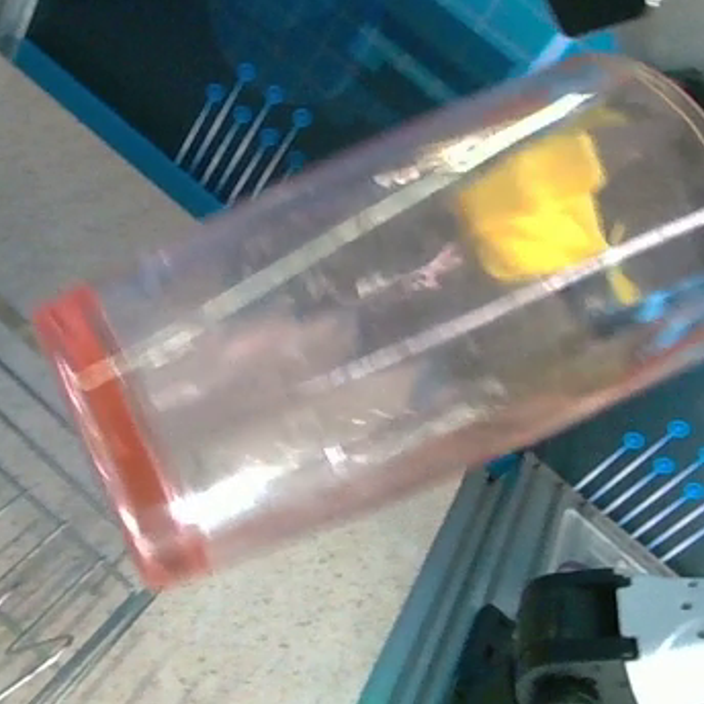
fingertips → the pink cup at pixel <398, 314>:
2.5 inches
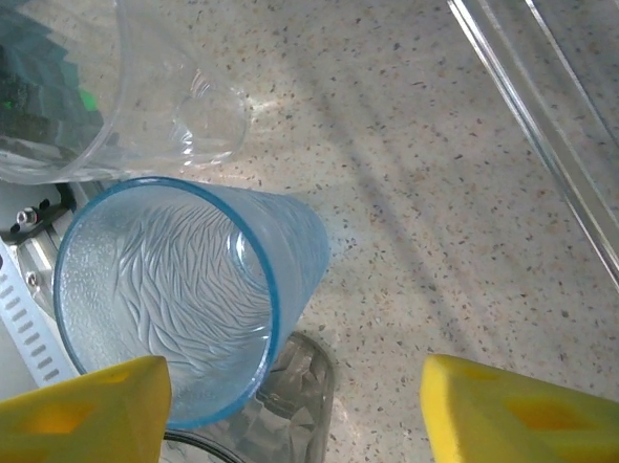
fingertips → the pale blue cup at pixel <192, 292>:
4.8 inches
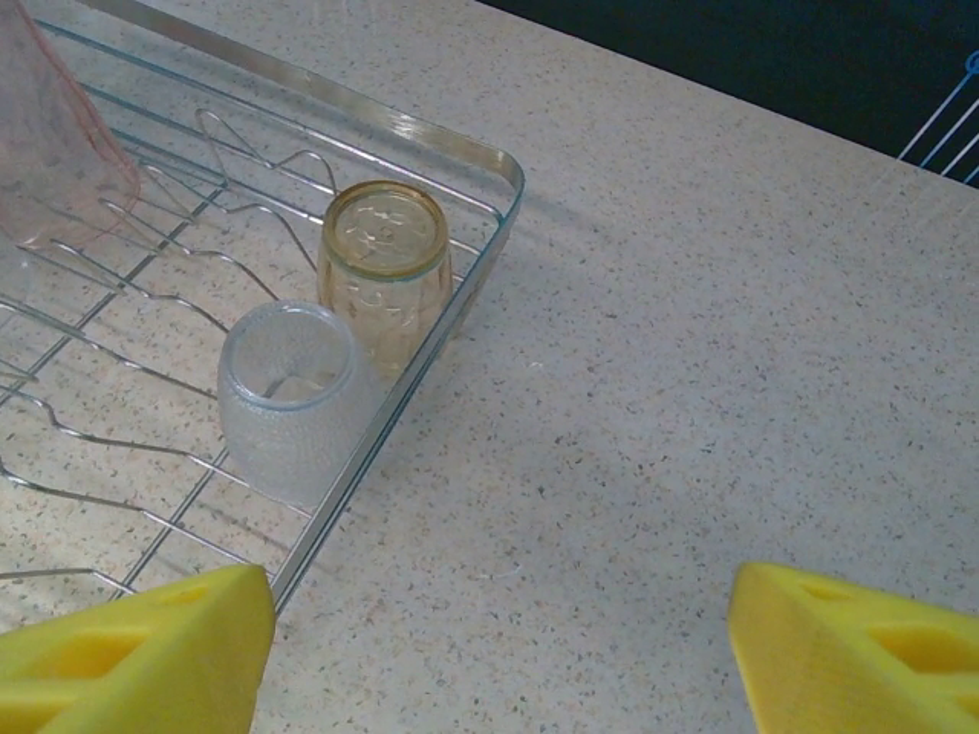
fingertips → the amber cup at pixel <383, 254>:
7.5 inches
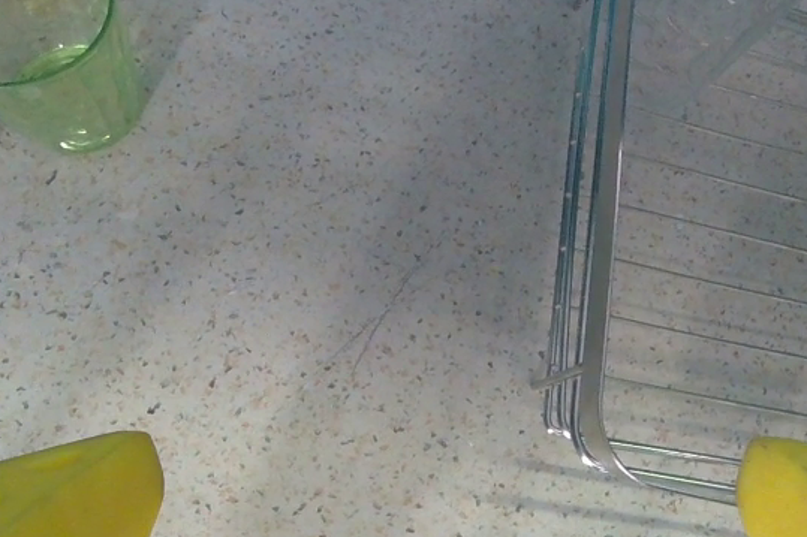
fingertips → the rack at pixel <604, 269>:
4.6 inches
